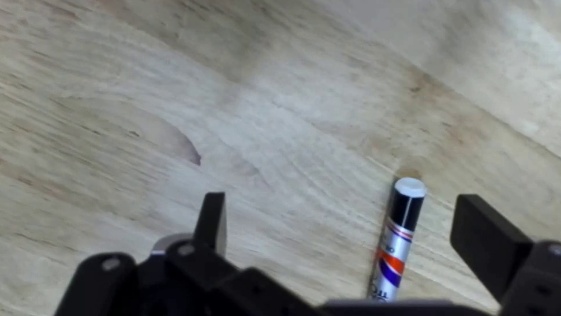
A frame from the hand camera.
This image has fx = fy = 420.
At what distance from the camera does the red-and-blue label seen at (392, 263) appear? 24.4 cm
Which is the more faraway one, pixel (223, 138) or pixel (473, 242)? pixel (223, 138)
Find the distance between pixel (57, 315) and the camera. 8.8 cm
